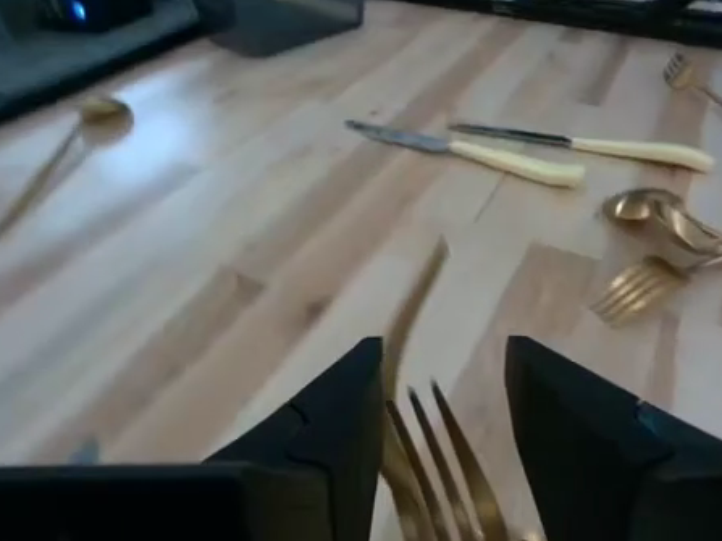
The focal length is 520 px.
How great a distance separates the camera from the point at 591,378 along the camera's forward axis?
0.269ft

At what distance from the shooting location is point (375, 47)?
2.069ft

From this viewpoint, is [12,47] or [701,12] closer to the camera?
[701,12]

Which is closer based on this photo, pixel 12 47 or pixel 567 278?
pixel 567 278

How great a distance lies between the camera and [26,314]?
32.7 centimetres

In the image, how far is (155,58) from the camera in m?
0.620

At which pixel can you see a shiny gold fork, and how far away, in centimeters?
(432, 457), 24.5 centimeters

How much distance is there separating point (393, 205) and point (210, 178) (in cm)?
15.1

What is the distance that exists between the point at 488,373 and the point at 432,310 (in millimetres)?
54

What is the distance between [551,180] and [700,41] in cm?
38.8

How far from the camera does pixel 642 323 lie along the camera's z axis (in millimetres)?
299

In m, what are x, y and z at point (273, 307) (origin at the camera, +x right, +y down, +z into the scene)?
(-0.052, 0.023, 0.323)

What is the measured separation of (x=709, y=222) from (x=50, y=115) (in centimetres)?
58.7

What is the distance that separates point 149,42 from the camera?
614 mm

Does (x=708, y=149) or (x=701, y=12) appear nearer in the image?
(x=708, y=149)

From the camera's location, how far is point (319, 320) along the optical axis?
0.313 meters

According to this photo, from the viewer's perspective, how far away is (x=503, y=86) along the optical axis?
54.6cm

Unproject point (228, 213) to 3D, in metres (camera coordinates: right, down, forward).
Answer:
(-0.097, -0.042, 0.393)
